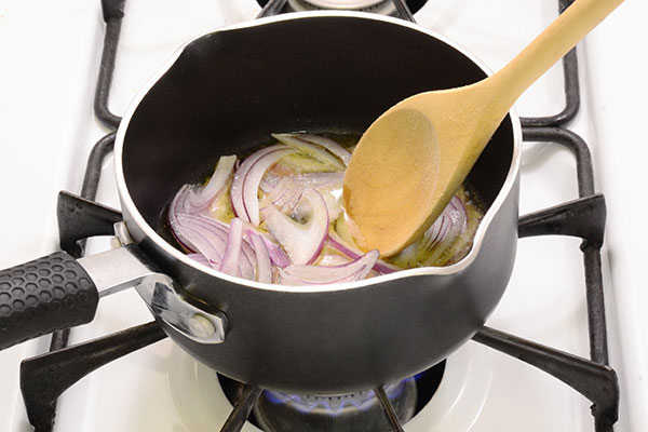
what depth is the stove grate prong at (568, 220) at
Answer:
Close to 0.763 meters.
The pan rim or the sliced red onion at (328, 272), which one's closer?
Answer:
The pan rim, it seems.
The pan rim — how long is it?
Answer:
That's around 0.182 meters.
